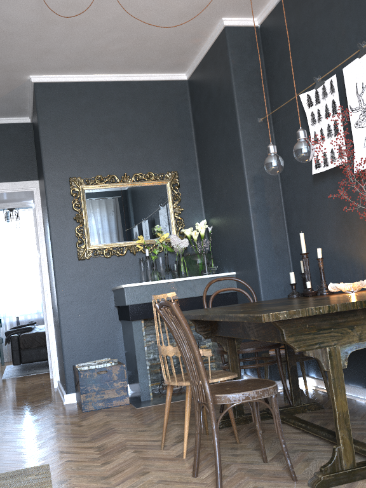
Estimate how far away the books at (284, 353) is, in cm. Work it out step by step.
Endpoints: (269, 354), (300, 353)
Real span: about 23.3 cm
Span in pixels = sqrt((300 - 269)^2 + (354 - 353)^2) = 31 px
Focal length: about 560 px
Distance from the camera = focal length * real span / span in pixels = 560 * 23.3 / 31 = 420.9 cm
